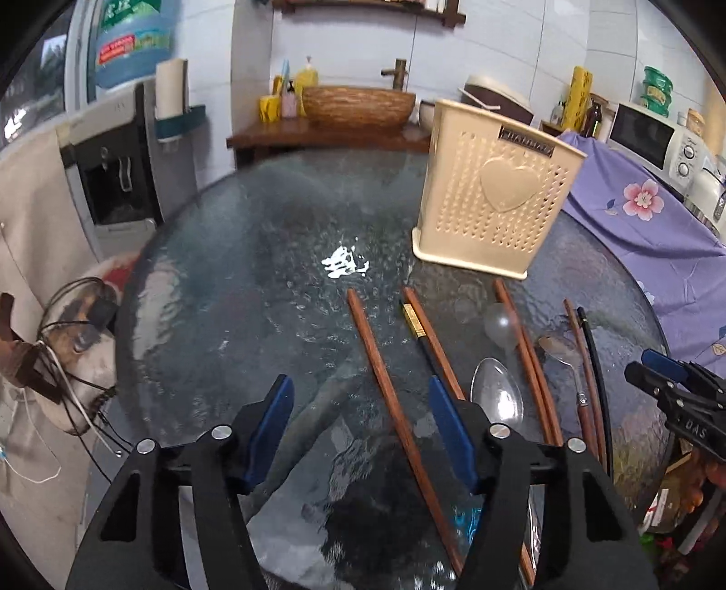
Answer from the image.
(1) Need depth of the gold-banded black chopstick located at <420, 327> from the camera.
A) 14 inches B) 8 inches
Solution: B)
(2) Guess how far the wood-handled spoon located at <563, 354> is from the lens.
A) 8 inches B) 14 inches C) 27 inches D) 50 inches
Solution: A)
(3) In the actual world, the cream utensil holder located at <495, 200> is how far from point <446, 295>?
A) 4 inches B) 6 inches C) 9 inches D) 13 inches
Solution: A)
(4) distance from camera to the steel spoon located at <497, 400>?
A) 4 inches B) 6 inches C) 3 inches D) 9 inches
Solution: B)
(5) which is nearer, the cream utensil holder located at <495, 200> or point <427, 157>
A) the cream utensil holder located at <495, 200> B) point <427, 157>
Solution: A)
